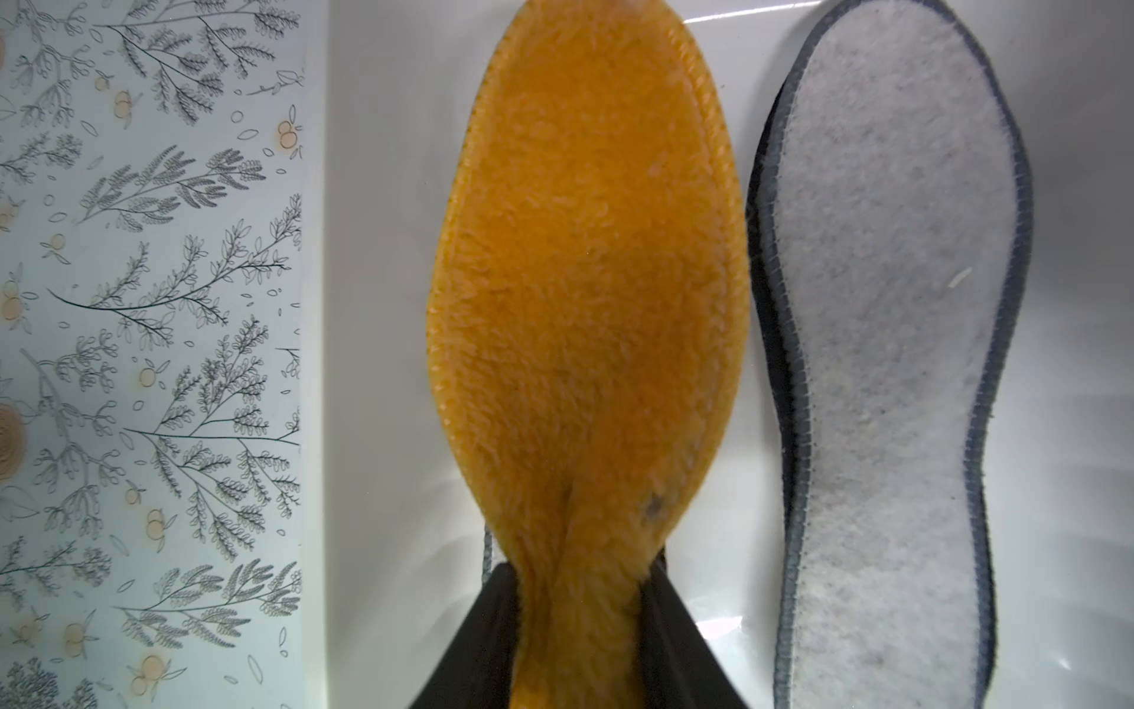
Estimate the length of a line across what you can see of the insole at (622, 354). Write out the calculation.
Actual size: about 7.1 cm
Opposite edges: (427, 354), (743, 354)
Size in pixels = 743 - 427 = 316 px
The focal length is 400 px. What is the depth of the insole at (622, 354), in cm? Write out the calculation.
Depth = focal length * actual size / size in pixels = 400 * 7.1 / 316 = 9.0 cm
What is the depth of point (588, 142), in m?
0.095
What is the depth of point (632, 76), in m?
0.094
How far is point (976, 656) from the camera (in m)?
0.122
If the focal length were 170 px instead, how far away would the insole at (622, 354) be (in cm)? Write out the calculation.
Depth = focal length * actual size / size in pixels = 170 * 7.1 / 316 = 3.8 cm
